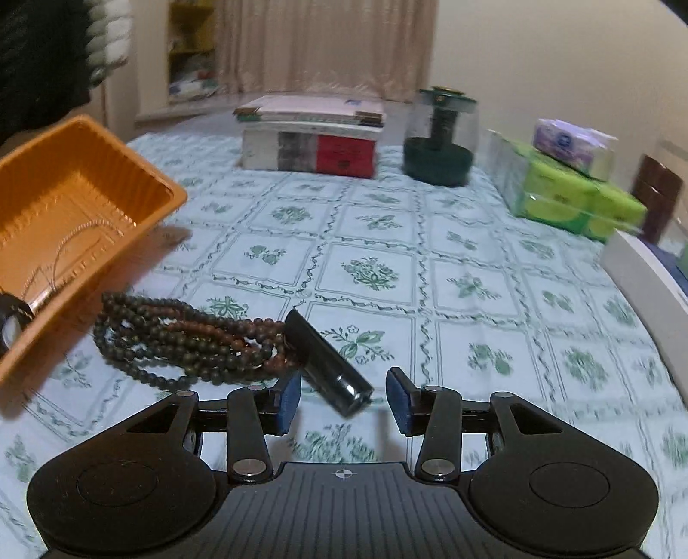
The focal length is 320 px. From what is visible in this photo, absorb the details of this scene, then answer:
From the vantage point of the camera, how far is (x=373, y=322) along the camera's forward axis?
236 mm

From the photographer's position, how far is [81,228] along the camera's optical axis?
25.7 centimetres

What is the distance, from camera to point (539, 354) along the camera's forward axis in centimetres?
21.4

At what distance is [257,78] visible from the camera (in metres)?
1.65

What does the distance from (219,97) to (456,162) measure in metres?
1.66

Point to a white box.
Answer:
[645, 275]

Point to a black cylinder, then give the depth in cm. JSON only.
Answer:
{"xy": [327, 366], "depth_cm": 17.7}

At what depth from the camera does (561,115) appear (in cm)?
95.3

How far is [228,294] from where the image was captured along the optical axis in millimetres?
246

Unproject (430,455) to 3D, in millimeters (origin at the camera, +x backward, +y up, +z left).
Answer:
(-61, -34, -19)

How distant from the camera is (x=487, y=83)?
3.165 ft

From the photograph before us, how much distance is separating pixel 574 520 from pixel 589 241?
504 millimetres

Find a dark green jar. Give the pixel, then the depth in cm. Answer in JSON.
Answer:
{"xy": [439, 146], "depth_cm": 45.7}

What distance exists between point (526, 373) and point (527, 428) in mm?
154

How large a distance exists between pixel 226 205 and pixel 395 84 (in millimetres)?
1715

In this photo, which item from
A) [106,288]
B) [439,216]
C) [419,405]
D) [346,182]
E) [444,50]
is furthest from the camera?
[444,50]

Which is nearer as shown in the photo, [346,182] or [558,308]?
[558,308]

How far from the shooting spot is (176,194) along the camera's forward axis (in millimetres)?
274

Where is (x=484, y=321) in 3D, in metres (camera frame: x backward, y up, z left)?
(-0.240, -0.019, -0.113)

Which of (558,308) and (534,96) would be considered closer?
(558,308)
